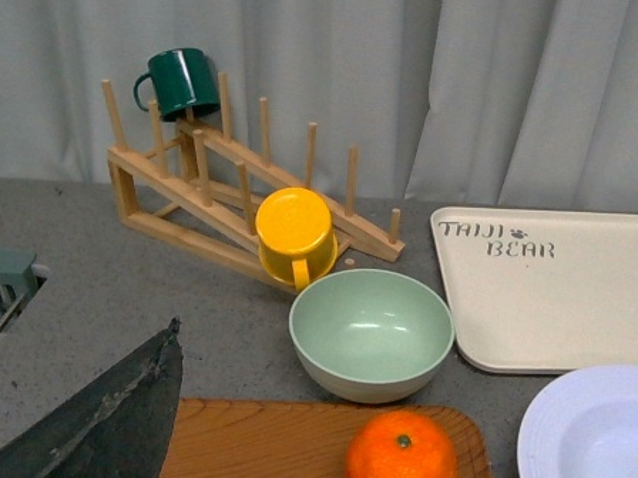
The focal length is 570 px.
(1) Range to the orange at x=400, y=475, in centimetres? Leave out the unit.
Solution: 32.4
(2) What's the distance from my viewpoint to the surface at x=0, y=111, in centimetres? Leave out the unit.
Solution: 73.1
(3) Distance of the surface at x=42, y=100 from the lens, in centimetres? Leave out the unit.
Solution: 72.7
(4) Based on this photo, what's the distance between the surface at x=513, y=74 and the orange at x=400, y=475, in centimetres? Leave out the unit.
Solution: 51.4
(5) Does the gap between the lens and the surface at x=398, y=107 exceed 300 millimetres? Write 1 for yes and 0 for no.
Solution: 1
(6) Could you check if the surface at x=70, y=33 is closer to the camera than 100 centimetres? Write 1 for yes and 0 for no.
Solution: 1
